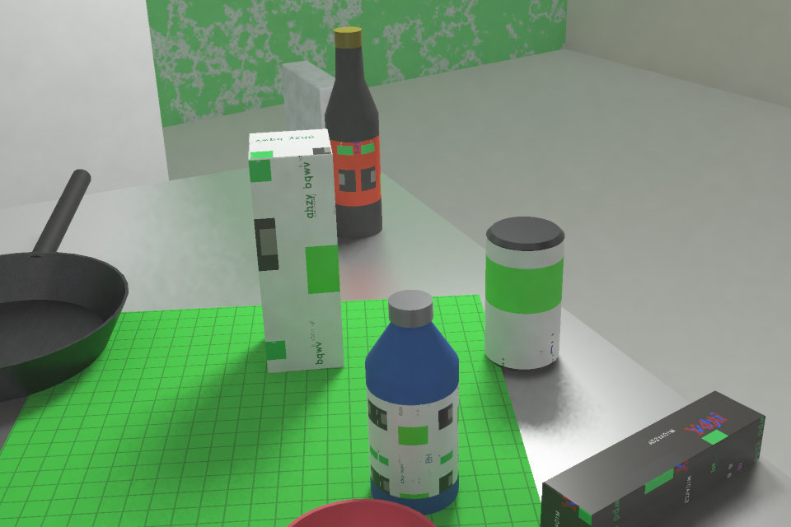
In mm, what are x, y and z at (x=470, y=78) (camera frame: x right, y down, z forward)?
(343, -840, 4572)

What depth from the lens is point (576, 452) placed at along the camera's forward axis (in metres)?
0.766

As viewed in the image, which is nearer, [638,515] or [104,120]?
[638,515]

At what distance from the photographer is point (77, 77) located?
1725 mm

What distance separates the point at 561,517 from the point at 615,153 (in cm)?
304.9

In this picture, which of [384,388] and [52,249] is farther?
[52,249]

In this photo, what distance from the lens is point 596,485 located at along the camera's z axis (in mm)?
667

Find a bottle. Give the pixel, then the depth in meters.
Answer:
(354,141), 1.096 meters

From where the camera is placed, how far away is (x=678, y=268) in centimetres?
271.8

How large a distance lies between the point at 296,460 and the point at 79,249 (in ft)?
1.632

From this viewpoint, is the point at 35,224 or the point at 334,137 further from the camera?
the point at 35,224

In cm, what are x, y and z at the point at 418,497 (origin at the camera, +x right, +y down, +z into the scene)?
(1.6, 16.2, 69.7)

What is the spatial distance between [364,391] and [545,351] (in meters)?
0.159

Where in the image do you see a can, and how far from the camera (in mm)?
(523, 292), 837 mm

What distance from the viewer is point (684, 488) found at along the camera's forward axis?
0.698 m

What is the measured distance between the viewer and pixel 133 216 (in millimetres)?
1226

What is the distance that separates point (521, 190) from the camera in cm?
327.9

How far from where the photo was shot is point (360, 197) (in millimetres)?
1124

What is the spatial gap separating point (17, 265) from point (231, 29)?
124.63 inches
